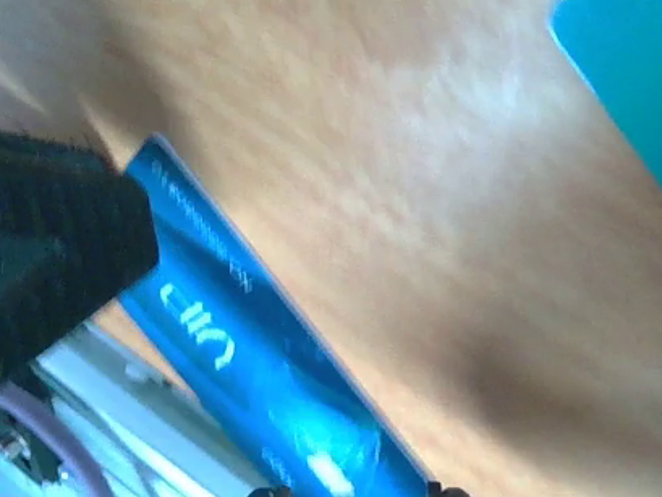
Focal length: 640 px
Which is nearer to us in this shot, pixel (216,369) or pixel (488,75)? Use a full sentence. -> In the comparison between pixel (216,369) and pixel (488,75), the closer to the camera is pixel (488,75).
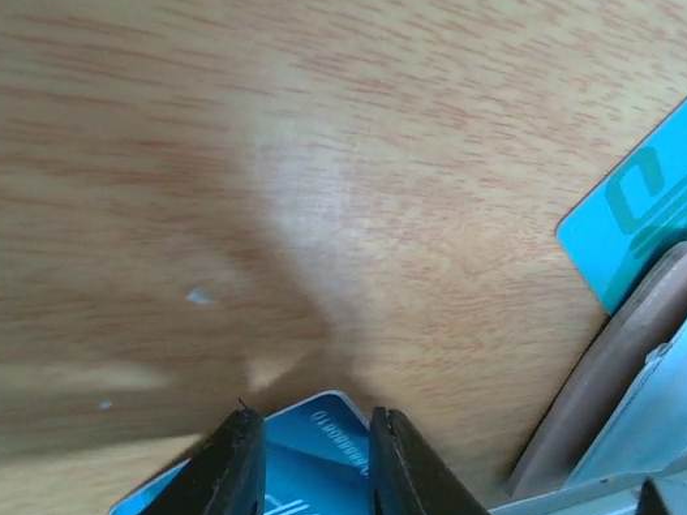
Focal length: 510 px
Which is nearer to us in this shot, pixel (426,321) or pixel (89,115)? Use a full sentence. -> In the comparison between pixel (426,321) and pixel (89,115), the closer to the camera is pixel (89,115).
